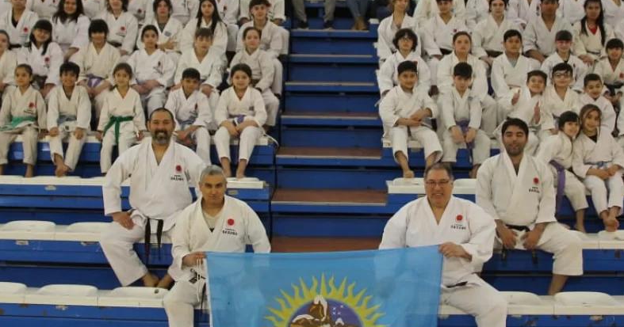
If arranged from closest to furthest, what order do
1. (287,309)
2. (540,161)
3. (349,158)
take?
(287,309), (540,161), (349,158)

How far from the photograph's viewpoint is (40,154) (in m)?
6.70

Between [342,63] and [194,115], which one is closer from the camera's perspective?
[194,115]

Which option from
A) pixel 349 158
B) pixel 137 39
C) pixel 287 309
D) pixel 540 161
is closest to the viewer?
pixel 287 309

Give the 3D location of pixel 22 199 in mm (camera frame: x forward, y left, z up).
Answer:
(5982, 2119, -261)

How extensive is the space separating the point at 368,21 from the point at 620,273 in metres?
4.76

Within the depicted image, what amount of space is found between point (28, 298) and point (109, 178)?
1.03 meters

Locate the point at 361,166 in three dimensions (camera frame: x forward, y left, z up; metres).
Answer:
(6.64, -0.40, -0.03)

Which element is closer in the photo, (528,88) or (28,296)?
(28,296)

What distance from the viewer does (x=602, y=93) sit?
22.7 ft

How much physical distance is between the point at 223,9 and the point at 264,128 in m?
2.23

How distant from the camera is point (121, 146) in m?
6.48

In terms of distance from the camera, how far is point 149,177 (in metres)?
5.32

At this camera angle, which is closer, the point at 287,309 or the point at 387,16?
the point at 287,309

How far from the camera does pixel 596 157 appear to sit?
5.90 m

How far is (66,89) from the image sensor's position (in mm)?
6844

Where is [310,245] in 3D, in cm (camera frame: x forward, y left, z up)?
(570, 1, -57)

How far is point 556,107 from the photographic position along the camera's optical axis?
6572 millimetres

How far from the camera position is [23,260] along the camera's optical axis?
5.30m

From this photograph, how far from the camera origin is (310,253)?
3967 mm

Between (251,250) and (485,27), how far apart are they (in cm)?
402

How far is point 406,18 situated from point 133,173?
11.7 feet

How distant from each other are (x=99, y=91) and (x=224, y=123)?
141 centimetres
